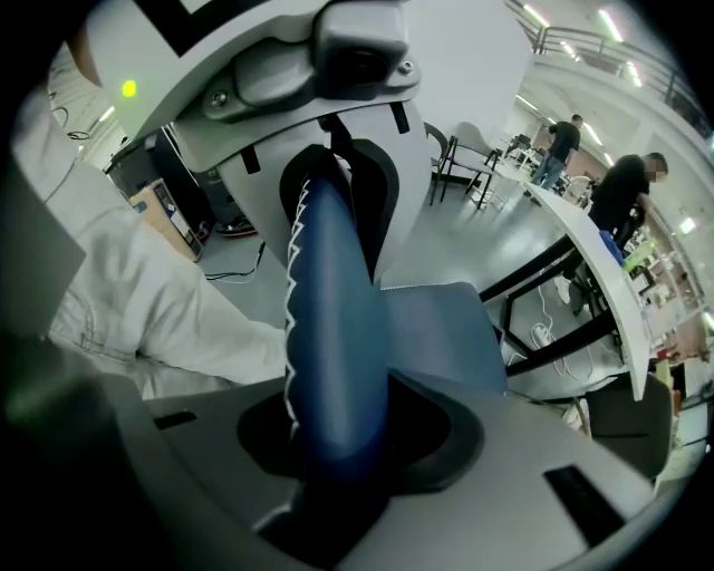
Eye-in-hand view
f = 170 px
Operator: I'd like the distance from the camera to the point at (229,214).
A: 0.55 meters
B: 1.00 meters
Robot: B
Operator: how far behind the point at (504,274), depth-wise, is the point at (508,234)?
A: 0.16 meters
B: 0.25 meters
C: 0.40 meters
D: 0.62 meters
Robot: B
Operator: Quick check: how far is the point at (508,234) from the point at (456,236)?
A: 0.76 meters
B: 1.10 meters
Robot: A
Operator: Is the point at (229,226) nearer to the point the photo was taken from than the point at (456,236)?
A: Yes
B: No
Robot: A
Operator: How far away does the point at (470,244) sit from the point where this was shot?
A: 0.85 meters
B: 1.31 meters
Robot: B
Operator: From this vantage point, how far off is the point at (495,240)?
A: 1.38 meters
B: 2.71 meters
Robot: A
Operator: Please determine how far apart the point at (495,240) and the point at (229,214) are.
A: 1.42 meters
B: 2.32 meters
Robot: B
